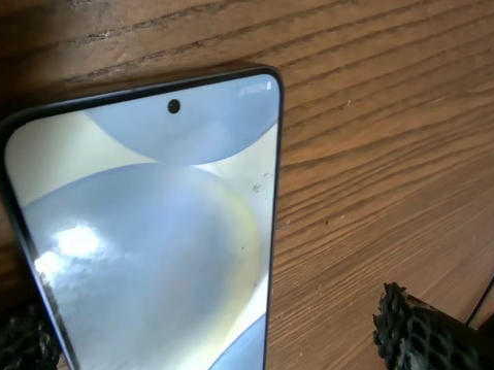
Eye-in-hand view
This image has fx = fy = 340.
You point straight at the phone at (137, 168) after moving 2 centimeters left and 4 centimeters up.
